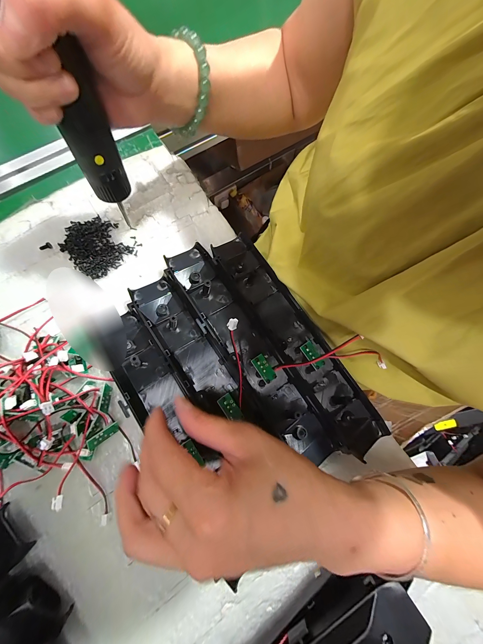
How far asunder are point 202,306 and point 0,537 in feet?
0.910

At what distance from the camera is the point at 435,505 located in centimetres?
16.7

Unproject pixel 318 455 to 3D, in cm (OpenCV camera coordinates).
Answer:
(7.9, 13.7, 24.8)

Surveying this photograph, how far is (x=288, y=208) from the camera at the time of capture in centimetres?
32.0

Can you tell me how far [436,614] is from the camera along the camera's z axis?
24.5 centimetres

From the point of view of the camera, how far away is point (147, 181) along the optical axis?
320 millimetres

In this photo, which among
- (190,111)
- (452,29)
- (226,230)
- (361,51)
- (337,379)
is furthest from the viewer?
(226,230)

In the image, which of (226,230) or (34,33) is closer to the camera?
(34,33)

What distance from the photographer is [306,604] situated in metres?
0.214

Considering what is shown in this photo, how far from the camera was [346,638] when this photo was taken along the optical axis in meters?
0.188

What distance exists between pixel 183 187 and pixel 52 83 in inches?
7.34

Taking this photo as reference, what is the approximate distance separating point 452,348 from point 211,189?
43.26 inches

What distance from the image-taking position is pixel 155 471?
129 mm

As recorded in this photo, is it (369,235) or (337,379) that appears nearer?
(369,235)

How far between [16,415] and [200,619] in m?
0.247

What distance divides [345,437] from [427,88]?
26.9 centimetres

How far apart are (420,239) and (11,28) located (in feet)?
0.759

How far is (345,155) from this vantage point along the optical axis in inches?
5.83

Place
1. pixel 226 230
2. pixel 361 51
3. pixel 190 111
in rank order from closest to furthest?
1. pixel 361 51
2. pixel 190 111
3. pixel 226 230

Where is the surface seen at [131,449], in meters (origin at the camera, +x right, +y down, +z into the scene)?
(-0.113, 0.131, 0.249)

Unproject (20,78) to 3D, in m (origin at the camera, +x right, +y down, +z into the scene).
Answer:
(-0.123, -0.136, 0.136)

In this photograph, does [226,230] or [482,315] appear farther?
[226,230]

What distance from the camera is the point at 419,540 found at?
5.71 inches
